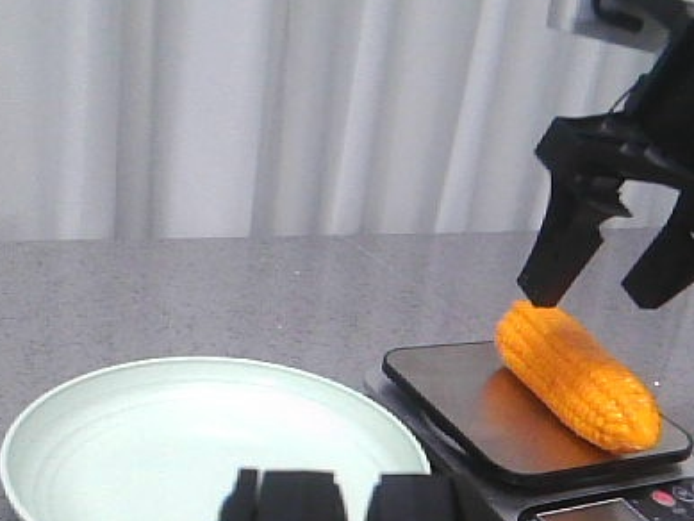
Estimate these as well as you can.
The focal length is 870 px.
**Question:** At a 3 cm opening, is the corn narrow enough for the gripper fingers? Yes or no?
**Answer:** No

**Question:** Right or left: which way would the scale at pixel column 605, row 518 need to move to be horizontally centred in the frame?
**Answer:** left

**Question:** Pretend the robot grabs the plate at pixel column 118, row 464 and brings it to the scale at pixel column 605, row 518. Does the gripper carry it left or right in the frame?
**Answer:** right

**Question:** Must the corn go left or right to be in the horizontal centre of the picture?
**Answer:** left

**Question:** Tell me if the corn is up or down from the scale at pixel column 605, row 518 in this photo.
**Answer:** up

